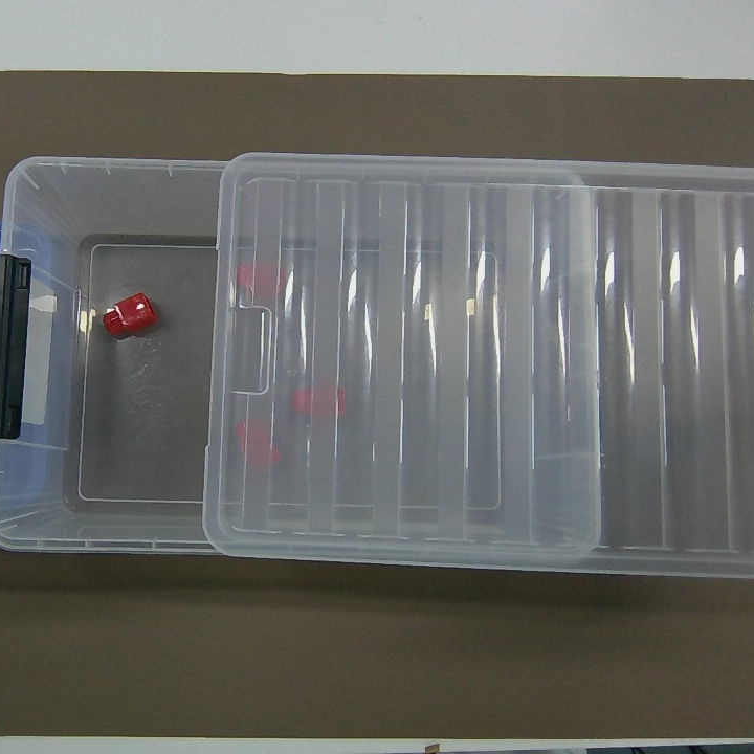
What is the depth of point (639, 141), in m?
0.887
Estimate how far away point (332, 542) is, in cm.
66.3
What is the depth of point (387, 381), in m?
0.680
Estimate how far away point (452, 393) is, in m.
0.678
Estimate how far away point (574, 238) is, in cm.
69.5
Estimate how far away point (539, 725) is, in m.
0.812
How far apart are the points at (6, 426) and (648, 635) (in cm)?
73.7
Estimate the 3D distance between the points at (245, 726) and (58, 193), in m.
0.665
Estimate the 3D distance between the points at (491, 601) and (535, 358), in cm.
31.5
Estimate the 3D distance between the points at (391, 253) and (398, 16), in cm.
40.8
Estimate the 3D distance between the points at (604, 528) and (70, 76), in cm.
79.4
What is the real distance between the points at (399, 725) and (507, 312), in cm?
48.1
